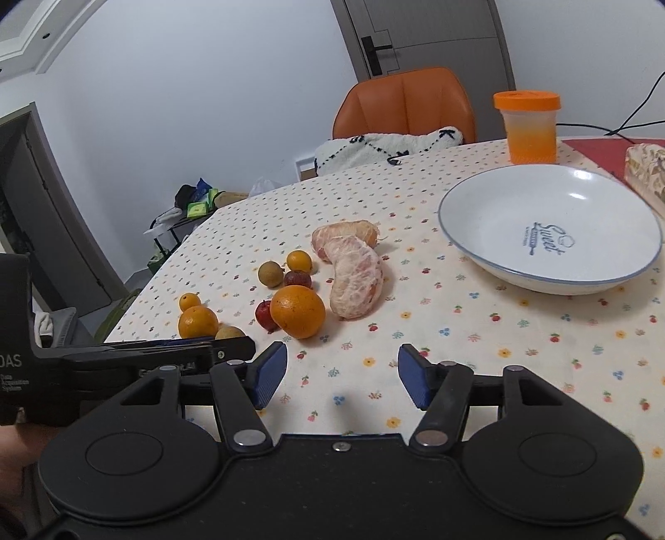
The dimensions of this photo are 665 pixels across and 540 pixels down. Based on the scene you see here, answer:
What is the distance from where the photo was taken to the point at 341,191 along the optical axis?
0.475 meters

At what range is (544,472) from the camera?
39 millimetres

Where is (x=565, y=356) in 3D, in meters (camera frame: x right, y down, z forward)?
(0.136, 0.050, 0.148)

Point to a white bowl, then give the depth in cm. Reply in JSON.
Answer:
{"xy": [499, 200], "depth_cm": 28.4}

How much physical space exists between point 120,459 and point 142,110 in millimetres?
2307

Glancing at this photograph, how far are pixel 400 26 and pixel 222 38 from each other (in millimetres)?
994

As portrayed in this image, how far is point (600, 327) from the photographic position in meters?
0.150

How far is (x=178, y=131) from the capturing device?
1.661 meters

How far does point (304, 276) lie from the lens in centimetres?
27.5

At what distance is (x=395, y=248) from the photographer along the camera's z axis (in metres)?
0.297

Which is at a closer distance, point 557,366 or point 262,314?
point 557,366

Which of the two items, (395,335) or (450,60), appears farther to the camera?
(450,60)

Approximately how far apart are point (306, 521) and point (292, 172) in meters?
1.892

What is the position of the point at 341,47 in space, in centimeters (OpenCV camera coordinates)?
(-0.2, -121.0, 133.6)

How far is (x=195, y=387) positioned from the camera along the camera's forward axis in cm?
8.3

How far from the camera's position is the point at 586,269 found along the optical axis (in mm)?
186

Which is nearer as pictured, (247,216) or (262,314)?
(262,314)

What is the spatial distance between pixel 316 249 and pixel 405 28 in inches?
62.73
